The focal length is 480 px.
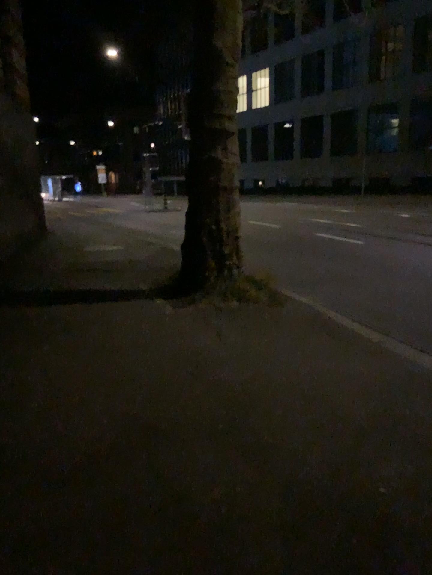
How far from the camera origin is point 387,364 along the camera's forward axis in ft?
13.9

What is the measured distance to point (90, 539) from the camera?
2.07 m

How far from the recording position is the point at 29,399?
3416 mm

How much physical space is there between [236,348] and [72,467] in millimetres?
2194

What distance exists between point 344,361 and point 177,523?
249 cm

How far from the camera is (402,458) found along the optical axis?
2.73 metres

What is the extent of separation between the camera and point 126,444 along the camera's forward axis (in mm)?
2842

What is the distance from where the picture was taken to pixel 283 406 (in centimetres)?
337

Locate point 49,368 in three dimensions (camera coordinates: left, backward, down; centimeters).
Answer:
(137, -399, 72)

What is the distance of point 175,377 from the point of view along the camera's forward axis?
384cm

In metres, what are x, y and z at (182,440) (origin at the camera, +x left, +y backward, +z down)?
(0.20, -2.90, 0.96)

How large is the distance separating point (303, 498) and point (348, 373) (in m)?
1.80

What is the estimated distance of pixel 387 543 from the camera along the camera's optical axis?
2070 mm

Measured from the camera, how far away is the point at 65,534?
210 centimetres

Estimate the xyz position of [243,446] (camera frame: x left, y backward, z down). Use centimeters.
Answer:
(-16, -284, 98)

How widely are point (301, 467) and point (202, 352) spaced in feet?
6.23

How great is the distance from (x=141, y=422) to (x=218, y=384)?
0.80 meters
